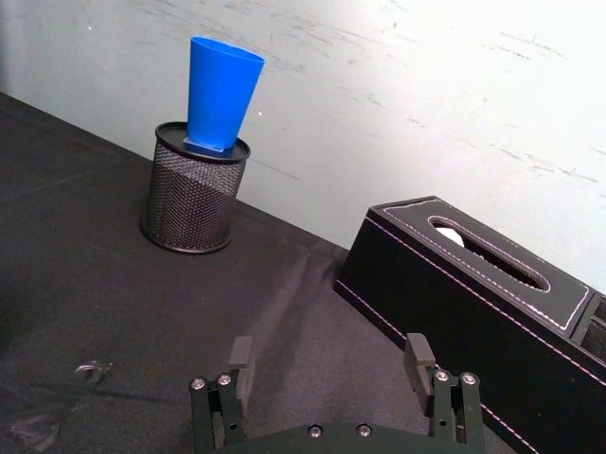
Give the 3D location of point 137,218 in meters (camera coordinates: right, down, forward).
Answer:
(-0.163, -0.010, 0.368)

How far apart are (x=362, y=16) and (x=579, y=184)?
417 mm

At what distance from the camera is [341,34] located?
592mm

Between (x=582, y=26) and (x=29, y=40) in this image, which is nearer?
(x=582, y=26)

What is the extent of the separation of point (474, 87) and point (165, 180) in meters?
0.476

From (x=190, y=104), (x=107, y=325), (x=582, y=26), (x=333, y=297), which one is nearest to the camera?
(x=107, y=325)

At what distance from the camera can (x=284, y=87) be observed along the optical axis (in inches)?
25.82

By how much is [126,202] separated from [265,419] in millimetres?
265

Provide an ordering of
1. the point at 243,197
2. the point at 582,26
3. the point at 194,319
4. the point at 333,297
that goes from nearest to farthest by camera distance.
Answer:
the point at 194,319, the point at 333,297, the point at 582,26, the point at 243,197

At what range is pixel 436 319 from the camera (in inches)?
11.65

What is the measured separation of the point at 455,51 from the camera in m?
0.547

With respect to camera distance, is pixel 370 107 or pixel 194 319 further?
pixel 370 107

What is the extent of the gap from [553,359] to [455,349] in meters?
0.065

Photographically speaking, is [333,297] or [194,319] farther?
[333,297]

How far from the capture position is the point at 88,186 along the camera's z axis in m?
0.387

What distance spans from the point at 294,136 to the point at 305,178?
80mm

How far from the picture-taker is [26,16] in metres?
0.792

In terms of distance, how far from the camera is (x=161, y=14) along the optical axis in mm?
685

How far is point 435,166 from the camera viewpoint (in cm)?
61.7

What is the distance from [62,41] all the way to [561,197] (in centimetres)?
99.4

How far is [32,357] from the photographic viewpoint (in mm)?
216

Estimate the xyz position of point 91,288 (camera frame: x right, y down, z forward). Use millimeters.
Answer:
(-157, 45, 275)

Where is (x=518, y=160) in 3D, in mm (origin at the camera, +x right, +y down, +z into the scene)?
(333, -104, 570)
